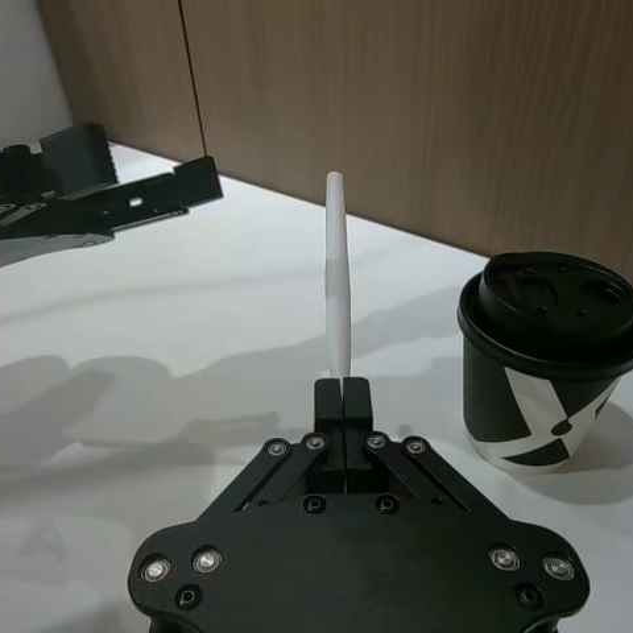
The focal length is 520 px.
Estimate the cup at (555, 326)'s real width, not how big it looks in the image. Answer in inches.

Around 3.4 inches

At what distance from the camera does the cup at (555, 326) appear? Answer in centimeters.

Around 23.7 centimeters

